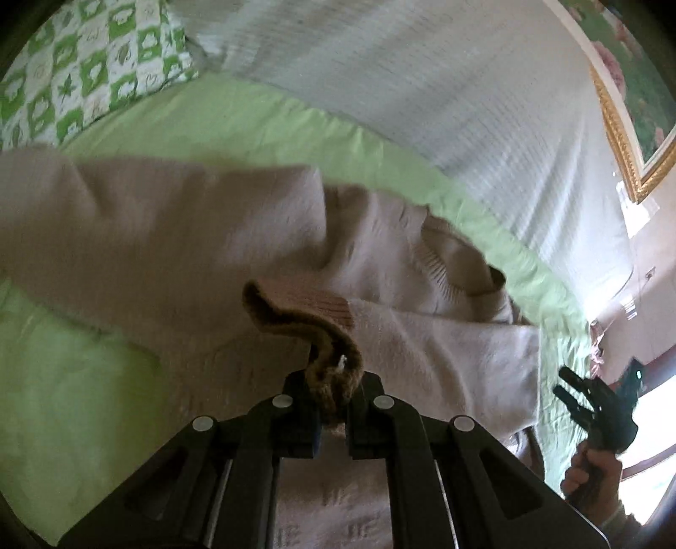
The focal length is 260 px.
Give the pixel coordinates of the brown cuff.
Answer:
(325, 338)

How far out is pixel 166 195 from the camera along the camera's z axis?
0.146 metres

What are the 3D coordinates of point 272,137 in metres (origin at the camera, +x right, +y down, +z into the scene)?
(-0.056, -0.133, 0.203)

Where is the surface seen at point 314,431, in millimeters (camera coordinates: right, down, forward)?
(-6, 45, 71)

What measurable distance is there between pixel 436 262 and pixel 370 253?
3.23 inches

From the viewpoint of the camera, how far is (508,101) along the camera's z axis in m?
0.180

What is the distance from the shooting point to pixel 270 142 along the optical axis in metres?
0.201

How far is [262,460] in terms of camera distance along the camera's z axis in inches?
2.12

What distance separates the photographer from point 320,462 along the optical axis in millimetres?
127

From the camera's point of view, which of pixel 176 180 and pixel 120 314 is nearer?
pixel 120 314

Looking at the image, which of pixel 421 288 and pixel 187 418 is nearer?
pixel 187 418

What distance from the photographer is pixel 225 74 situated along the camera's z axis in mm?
201

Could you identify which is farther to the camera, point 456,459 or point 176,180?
point 176,180

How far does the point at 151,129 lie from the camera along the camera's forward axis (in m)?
0.153

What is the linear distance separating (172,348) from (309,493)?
0.376 feet

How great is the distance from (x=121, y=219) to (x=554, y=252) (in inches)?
25.25

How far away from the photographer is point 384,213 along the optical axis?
221mm

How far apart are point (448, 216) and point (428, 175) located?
0.183 ft
